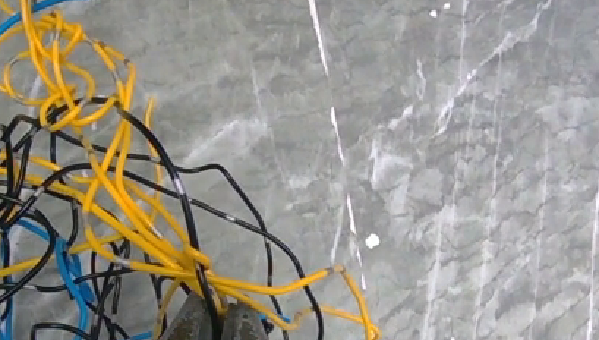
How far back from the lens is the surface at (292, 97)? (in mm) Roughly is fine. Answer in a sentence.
In camera coordinates, the surface at (292, 97) has a depth of 275 mm.
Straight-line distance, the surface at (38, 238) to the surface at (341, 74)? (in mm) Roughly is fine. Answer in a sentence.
The distance of the surface at (38, 238) from the surface at (341, 74) is about 150 mm.
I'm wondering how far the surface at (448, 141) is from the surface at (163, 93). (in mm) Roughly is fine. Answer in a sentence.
The real-world distance between the surface at (163, 93) and the surface at (448, 141) is approximately 142 mm.
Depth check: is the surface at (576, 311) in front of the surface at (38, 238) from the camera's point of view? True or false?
false
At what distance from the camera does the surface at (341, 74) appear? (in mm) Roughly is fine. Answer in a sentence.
The camera is separated from the surface at (341, 74) by 291 mm.
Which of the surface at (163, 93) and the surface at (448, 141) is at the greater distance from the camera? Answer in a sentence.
As for the surface at (163, 93) and the surface at (448, 141), the farther away is the surface at (448, 141).
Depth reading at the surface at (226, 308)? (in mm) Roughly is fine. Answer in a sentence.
The distance between the lens and the surface at (226, 308) is 127 mm.
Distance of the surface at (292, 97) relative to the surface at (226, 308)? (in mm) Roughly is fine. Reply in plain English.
Straight-line distance, the surface at (226, 308) to the surface at (292, 97): 160 mm.
